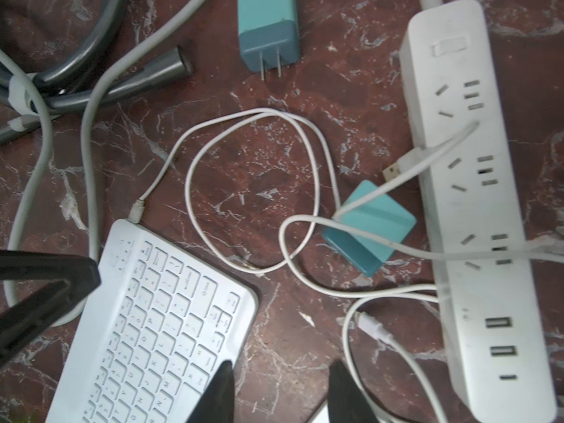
Should the gripper go up or down in the frame to approach the white power strip at pixel (471,234)? -> Up
Which side of the image would the teal charger at pixel (385,215) move toward on its way to the white power strip at pixel (471,234), the left or the right? -> Right
Would the fingertips undershoot the level of the white power strip at pixel (471,234) were the gripper moved 0.048 meters forward along its axis? (yes/no) -> Yes
